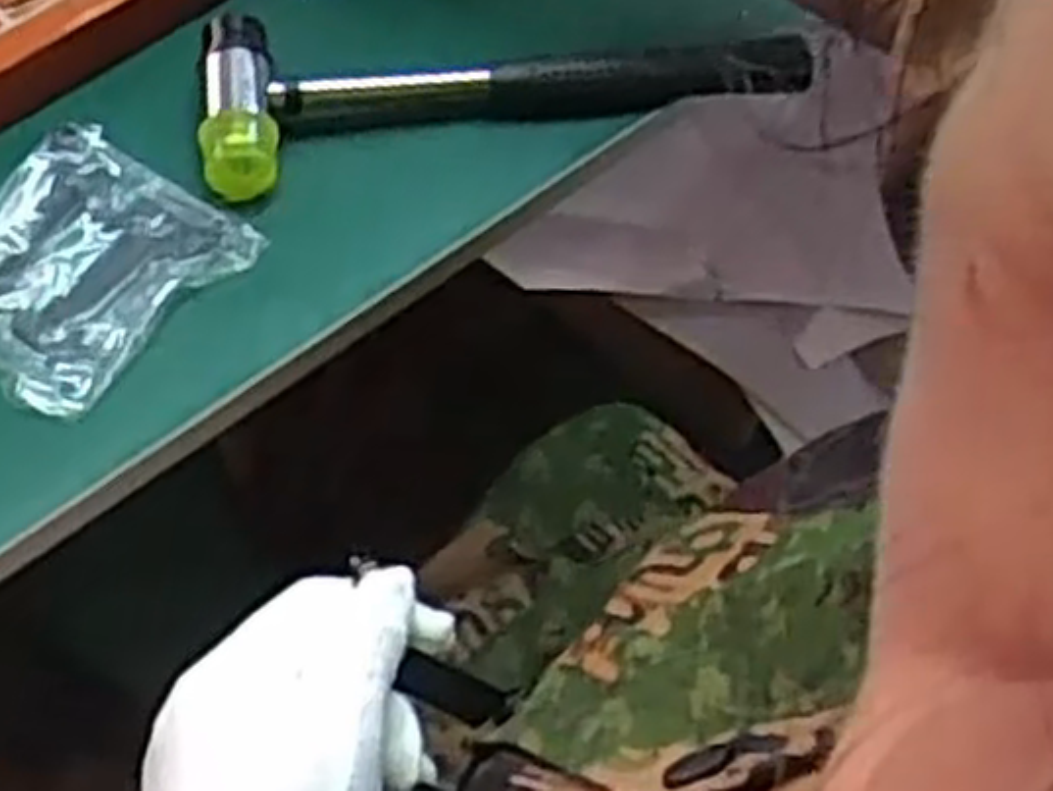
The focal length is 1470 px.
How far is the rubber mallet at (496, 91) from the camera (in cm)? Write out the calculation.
Endpoints: (200, 60), (812, 83)
Real size ~ 24.0 cm
Apparent size = sqrt((812 - 200)**2 + (83 - 60)**2) = 612 px
Distance from the camera = focal length * real size / apparent size = 1470 * 24.0 / 612 = 57.6 cm
